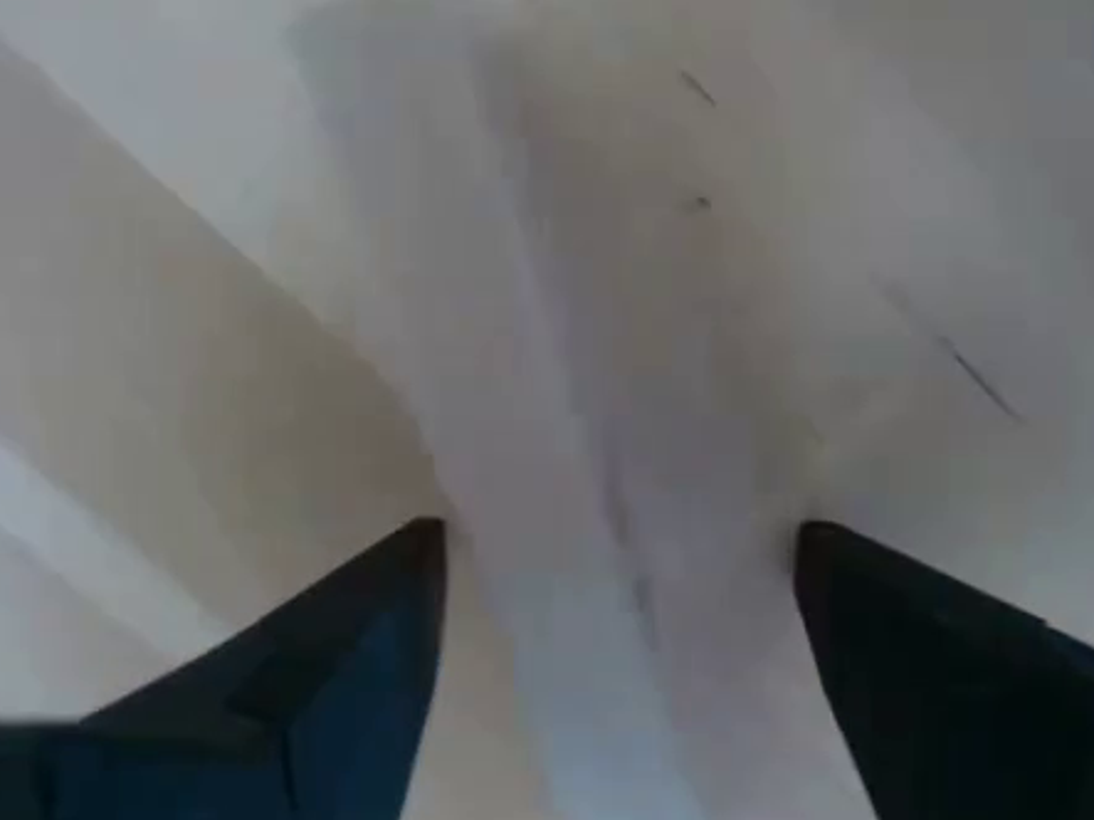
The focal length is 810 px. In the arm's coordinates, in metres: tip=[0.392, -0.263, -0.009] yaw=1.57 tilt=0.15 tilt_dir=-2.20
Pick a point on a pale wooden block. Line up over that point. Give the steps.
Pale wooden block: pixel (559, 403)
Where the gripper would land: (629, 562)
Gap right in the image ≈ -0.010 m
Gap up in the image ≈ 0.022 m
Image right, in the arm's axes = (cos(yaw), sin(yaw)) = (cos(1.57), sin(1.57)) = (0.001, 1.000)
Image up, in the arm's axes = (-sin(yaw), cos(yaw)) = (-1.000, 0.001)
Move = gap right × image right + gap up × image up = -0.010 × (0.001, 1.000) + 0.022 × (-1.000, 0.001) = (-0.022, -0.010) m
Goal = tip + move = (0.392, -0.263) + (-0.022, -0.010) = (0.370, -0.273) m
Distance to move = √((-0.022)² + (-0.010)²) = 0.024 m
Already lined up (within 0.02 m)? 0.024 ≥ 0.02, so no
